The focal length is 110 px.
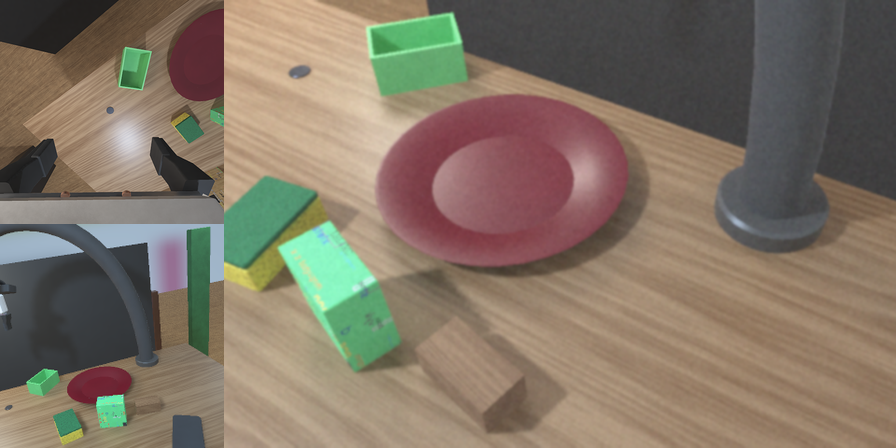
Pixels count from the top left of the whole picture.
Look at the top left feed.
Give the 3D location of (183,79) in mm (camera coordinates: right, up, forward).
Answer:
(207, 95, 330)

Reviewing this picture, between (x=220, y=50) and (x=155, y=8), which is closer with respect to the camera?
(x=220, y=50)

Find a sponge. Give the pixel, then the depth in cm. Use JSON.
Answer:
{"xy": [187, 127], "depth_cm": 35.9}

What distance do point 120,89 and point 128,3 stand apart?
1000 mm

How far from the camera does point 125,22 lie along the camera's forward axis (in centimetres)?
97.3

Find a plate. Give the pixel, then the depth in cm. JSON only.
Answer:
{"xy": [200, 59], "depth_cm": 31.5}

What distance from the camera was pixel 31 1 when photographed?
451 mm

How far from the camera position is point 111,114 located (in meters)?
0.376

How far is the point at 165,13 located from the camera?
0.954m

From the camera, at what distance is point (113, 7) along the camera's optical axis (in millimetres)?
932

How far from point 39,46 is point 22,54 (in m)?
0.446

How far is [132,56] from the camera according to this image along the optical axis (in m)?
0.310

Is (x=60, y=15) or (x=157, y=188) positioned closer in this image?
(x=157, y=188)

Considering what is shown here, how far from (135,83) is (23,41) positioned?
2.262ft

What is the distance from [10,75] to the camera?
3.647 feet

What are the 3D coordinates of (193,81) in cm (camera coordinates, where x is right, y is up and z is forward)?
(24.0, 9.0, 33.6)

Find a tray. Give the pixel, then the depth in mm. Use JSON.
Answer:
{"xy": [133, 68], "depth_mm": 322}

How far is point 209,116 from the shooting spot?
0.383m

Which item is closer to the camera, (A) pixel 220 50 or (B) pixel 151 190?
(A) pixel 220 50

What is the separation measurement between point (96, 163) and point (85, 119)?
7.69 inches

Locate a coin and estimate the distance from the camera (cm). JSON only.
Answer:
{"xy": [110, 110], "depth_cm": 36.8}
